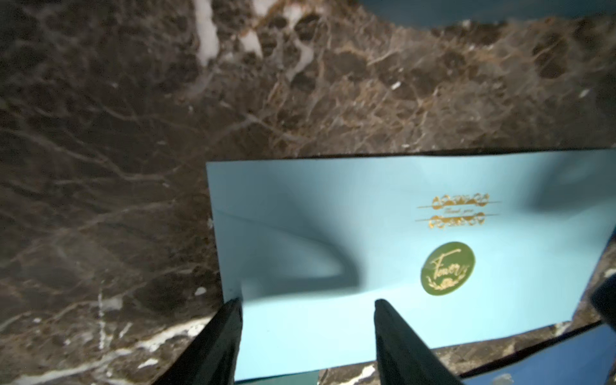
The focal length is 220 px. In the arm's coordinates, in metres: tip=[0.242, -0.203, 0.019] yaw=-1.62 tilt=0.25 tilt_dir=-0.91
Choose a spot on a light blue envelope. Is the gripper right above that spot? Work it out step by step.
Light blue envelope: at (366, 186)
Spot straight below the gripper: (300, 298)
Offset right in the image ≈ 0.029 m
Offset up in the image ≈ 0.049 m
Image right, in the arm's axes = (cos(yaw), sin(yaw)) = (cos(-1.62), sin(-1.62)) = (-0.049, -0.999)
Image up, in the arm's axes = (-sin(yaw), cos(yaw)) = (0.999, -0.049)
Move = offset right * image right + offset up * image up = 0.029 * (-0.049, -0.999) + 0.049 * (0.999, -0.049) = (0.048, -0.031) m
Goal = tip + move = (0.242, -0.203) + (0.048, -0.031) = (0.290, -0.234) m
Distance to move = sqrt(0.048^2 + (-0.031)^2) = 0.057 m
Lined up (within 0.02 m)? 0.057 >= 0.02, so no
